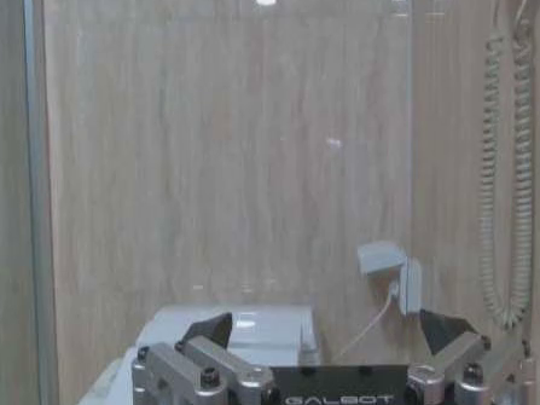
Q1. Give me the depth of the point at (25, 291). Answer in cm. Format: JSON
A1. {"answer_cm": 113.2}

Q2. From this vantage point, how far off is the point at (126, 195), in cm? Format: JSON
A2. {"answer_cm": 112.3}

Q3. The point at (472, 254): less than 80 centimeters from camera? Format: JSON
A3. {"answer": true}

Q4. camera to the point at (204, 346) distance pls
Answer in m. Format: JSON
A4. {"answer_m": 0.154}

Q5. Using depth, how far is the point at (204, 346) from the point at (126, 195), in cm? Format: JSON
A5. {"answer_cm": 103.7}

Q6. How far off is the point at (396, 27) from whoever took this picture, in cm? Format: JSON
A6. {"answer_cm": 98.6}

